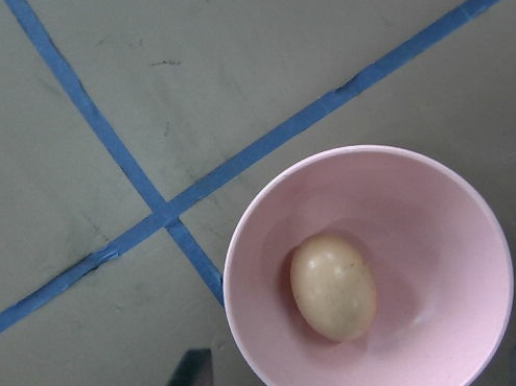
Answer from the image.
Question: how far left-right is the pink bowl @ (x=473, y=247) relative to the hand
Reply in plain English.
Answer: Around 63 mm right.

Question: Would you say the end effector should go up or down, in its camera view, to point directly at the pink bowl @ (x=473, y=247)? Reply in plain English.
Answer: Up from the camera's view.

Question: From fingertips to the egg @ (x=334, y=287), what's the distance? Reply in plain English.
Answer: Around 86 mm, I'd say.

